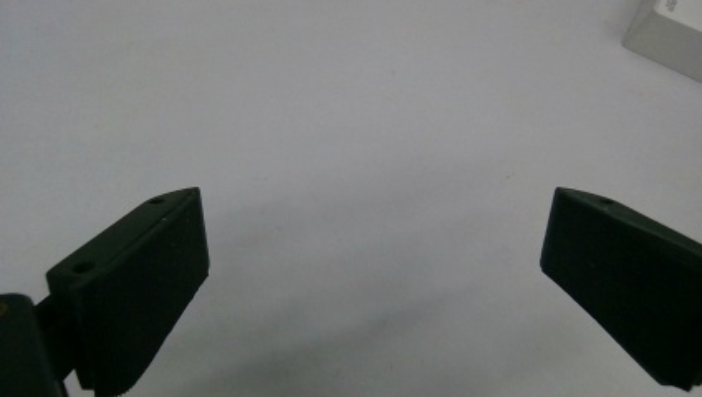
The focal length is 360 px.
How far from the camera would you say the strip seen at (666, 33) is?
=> 20.8cm
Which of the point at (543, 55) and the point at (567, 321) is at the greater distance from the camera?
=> the point at (543, 55)
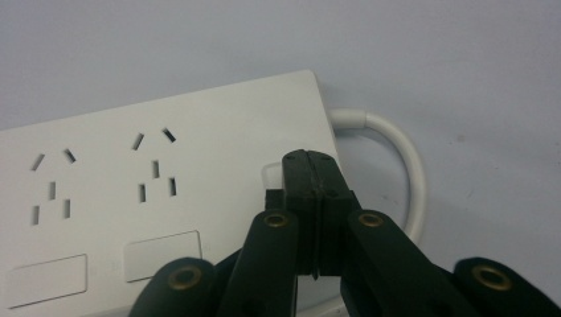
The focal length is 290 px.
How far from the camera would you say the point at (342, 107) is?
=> 15.5cm
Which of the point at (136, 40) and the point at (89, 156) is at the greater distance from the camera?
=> the point at (136, 40)
